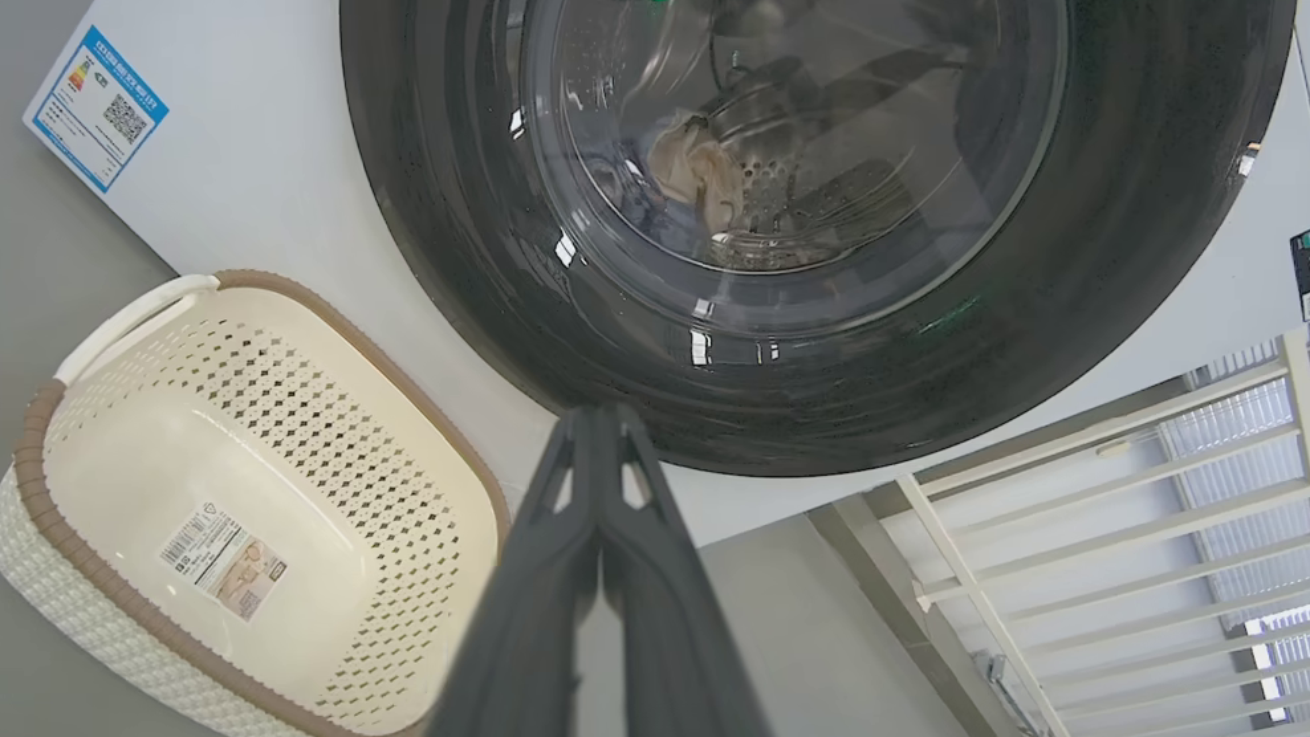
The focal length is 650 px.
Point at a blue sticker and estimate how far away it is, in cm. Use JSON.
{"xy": [102, 112], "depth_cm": 43.2}
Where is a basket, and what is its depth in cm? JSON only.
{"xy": [249, 516], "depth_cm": 47.6}
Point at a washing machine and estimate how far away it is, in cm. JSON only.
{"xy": [833, 147], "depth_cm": 40.3}
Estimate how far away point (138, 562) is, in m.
0.41
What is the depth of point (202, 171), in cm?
44.0
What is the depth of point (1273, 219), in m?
0.33
